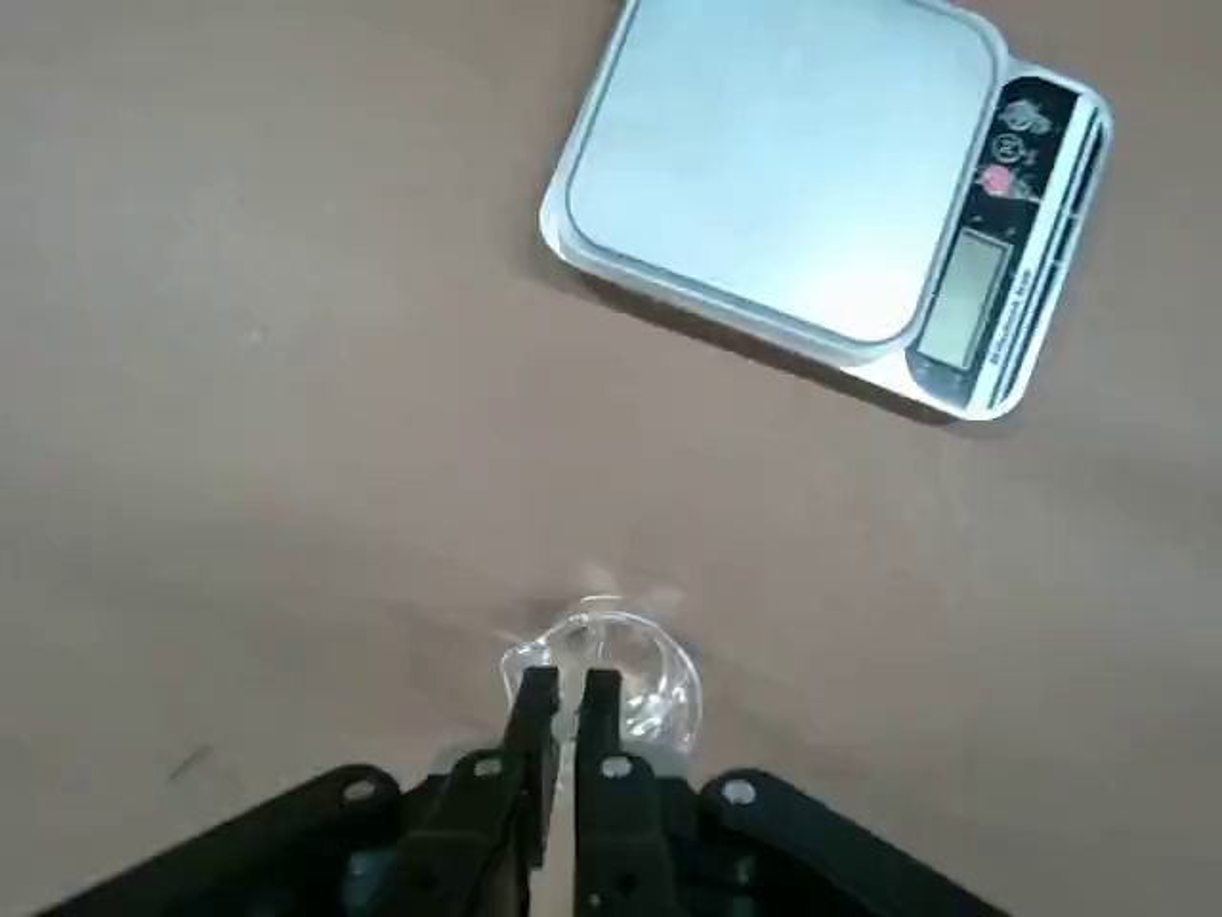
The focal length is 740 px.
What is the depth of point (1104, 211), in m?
0.313
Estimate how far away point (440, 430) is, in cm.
30.2
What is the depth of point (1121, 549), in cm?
30.5
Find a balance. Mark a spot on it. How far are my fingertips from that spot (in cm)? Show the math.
Where the fingertips would meet: at (574, 709), depth ≈ 15.6 cm
Balance: at (804, 184), depth ≈ 27.6 cm
Ahead = object depth - fingertip depth = 27.6 - 15.6 = 12.0 cm
Right of the fingertips ≈ 8.0 cm
Down from the fingertips ≈ -15.7 cm
Straight-line distance = sqrt(ahead^2 + right^2 + down^2) = sqrt(12.0^2 + 8.0^2 + (-15.7)^2) = 21.3 cm
